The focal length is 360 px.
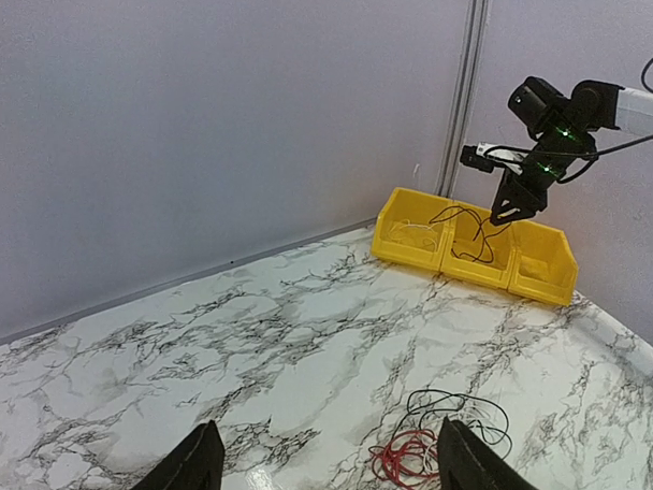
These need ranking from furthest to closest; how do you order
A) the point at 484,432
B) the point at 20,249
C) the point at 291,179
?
the point at 291,179
the point at 20,249
the point at 484,432

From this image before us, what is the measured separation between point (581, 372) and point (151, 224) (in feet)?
2.242

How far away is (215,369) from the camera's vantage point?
1.375 ft

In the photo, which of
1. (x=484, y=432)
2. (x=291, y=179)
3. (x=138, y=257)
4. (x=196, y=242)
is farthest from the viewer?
(x=291, y=179)

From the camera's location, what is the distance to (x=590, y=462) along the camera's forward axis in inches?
11.98

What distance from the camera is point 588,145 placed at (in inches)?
15.14

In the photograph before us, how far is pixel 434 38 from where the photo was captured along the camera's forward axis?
2.063 ft

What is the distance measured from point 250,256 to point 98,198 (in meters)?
0.289

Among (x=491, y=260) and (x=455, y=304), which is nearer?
(x=455, y=304)

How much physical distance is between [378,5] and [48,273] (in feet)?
2.237

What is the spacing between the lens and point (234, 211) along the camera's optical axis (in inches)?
22.83

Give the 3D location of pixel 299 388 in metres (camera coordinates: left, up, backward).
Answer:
(0.033, -0.170, -0.407)

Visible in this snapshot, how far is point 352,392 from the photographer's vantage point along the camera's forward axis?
405mm

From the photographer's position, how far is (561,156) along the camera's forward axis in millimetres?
409

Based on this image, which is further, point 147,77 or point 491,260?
point 491,260

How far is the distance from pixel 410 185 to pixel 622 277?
1.659ft

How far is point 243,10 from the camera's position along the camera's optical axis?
421 millimetres

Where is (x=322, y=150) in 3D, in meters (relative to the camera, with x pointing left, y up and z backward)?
(0.007, 0.165, -0.623)

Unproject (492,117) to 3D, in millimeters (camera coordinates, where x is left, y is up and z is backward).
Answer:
(-367, 284, -715)

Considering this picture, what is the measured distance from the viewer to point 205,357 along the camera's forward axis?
0.433 metres

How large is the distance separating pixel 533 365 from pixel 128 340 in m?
0.572

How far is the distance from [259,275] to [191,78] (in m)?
0.320

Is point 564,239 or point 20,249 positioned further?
point 564,239
